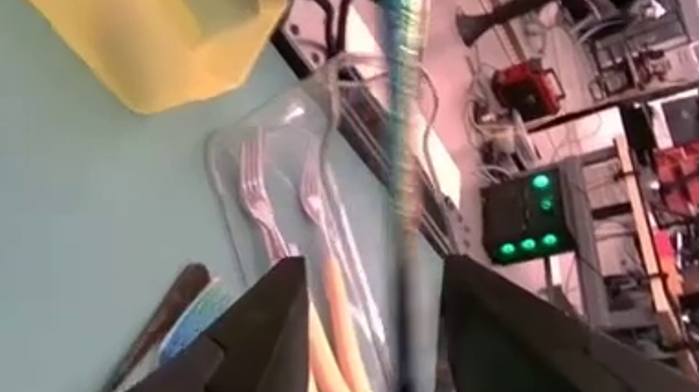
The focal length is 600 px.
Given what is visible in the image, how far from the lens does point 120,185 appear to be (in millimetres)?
306

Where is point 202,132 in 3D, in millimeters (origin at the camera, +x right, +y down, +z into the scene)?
(-94, -40, 375)

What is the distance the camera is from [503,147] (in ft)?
13.496

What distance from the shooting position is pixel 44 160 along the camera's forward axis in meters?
0.271

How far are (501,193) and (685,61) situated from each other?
4.798 feet

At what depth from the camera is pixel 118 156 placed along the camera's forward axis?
310mm

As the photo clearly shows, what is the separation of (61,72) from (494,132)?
4.006m

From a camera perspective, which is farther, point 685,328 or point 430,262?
point 685,328

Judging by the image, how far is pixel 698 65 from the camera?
3.788m

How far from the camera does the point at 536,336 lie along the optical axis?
0.245 ft

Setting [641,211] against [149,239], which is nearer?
[149,239]

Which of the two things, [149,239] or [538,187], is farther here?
[538,187]

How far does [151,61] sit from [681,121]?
4015 mm

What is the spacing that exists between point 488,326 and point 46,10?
0.936 feet

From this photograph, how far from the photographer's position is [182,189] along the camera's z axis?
0.345 metres

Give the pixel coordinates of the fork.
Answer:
[406, 121]

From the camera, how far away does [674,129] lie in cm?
369.1

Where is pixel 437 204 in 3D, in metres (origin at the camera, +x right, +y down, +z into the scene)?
(0.094, 0.009, 0.649)
